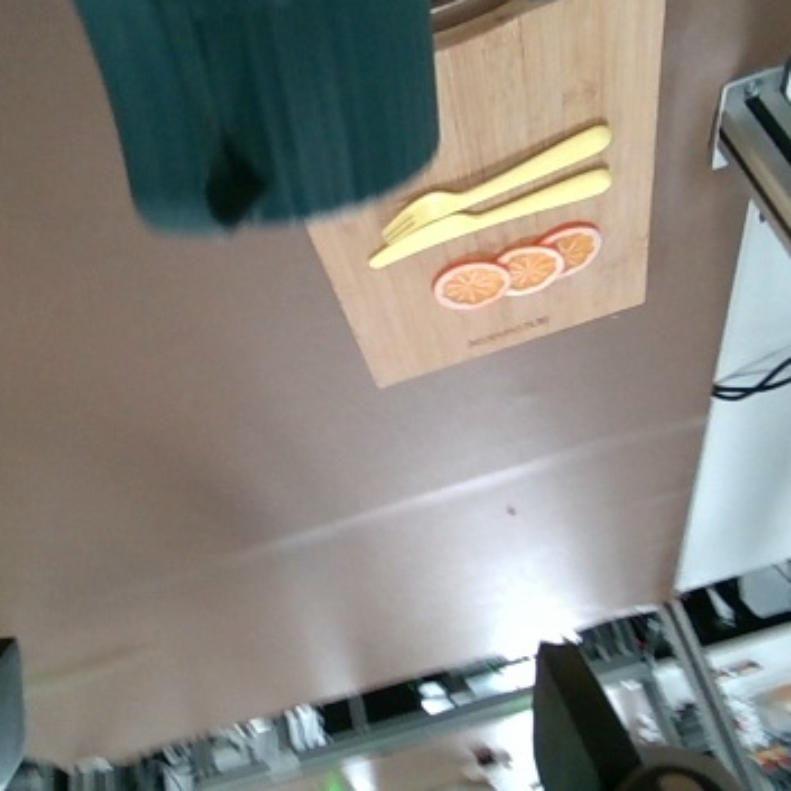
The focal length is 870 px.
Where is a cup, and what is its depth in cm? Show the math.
Position in the image: (258, 30)
Edges: (84, 27), (426, 3)
Size in pixels = sqrt((426 - 84)**2 + (27 - 3)**2) = 343 px
Actual size ~ 6.6 cm
Distance from the camera = focal length * actual size / size in pixels = 870 * 6.6 / 343 = 16.7 cm
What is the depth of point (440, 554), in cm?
117.2
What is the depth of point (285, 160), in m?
0.18
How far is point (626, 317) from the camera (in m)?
0.78
